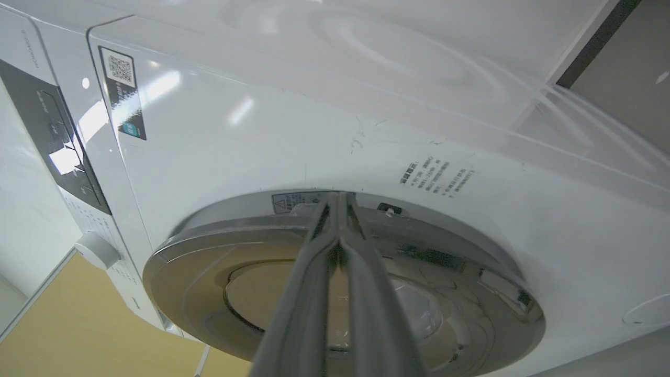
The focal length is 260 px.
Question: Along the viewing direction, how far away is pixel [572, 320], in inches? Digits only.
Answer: 12.9

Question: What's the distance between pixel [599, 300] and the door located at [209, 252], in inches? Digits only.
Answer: 17.3

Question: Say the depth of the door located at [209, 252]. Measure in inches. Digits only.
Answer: 8.7

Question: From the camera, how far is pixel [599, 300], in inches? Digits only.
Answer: 11.5

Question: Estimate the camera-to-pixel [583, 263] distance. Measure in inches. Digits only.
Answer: 9.7

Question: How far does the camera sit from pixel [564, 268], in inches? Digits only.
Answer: 10.0

